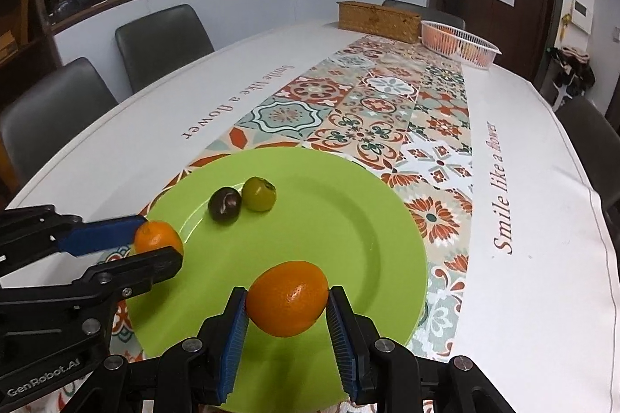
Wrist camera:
What gripper opening do I need for the orange at (287, 298), in centimeters? Return JSON. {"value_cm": 3.7}
The mandarin at (155, 234) and the orange at (287, 298): which of them is farther from the lens? Return JSON. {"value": "mandarin"}
Need depth of the green plate from the camera. Give it in centimeters. Return JSON. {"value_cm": 21.8}
